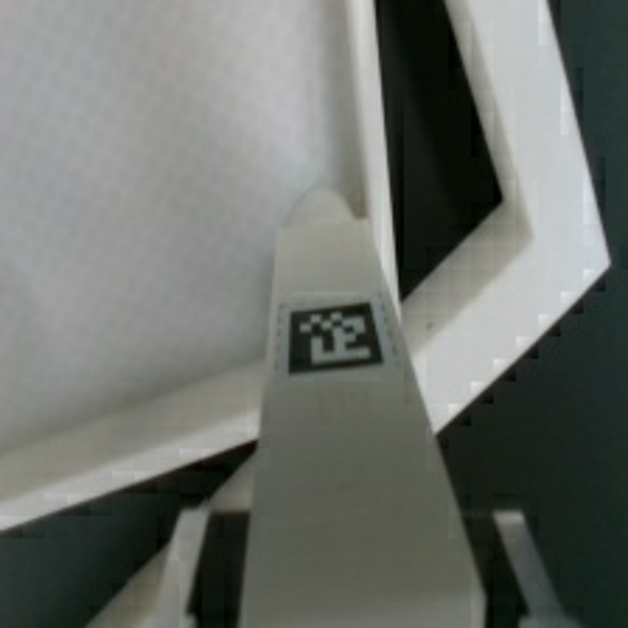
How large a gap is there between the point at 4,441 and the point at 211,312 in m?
0.105

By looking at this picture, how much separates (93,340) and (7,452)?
0.055 metres

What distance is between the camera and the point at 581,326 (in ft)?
0.613

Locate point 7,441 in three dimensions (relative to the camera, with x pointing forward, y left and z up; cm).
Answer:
(20.1, 14.1, -3.4)

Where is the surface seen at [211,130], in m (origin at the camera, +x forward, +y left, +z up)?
(0.164, 0.039, 0.037)

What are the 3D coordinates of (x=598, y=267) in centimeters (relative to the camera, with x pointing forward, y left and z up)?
(15.4, -9.7, 0.8)

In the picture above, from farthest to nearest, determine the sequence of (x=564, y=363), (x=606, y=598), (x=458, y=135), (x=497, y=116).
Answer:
(x=606, y=598), (x=564, y=363), (x=458, y=135), (x=497, y=116)

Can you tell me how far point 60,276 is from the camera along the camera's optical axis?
0.605 feet

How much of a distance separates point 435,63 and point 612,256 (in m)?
0.087

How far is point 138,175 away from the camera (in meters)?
0.171

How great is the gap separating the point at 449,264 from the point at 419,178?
23 mm

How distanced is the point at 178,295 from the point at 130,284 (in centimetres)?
2.0

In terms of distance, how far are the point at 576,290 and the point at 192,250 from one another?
14.1 cm

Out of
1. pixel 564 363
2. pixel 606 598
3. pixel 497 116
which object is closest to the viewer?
pixel 497 116

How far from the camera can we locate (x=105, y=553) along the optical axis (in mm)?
216

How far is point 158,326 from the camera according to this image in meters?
0.187

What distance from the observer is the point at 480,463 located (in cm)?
20.1

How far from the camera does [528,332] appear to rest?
15.9 cm

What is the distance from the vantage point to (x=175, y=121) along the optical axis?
161 millimetres

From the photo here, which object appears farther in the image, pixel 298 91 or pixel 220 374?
pixel 220 374

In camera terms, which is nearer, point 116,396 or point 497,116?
point 497,116

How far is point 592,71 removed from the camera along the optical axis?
6.54 inches

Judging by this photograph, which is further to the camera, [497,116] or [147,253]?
[147,253]
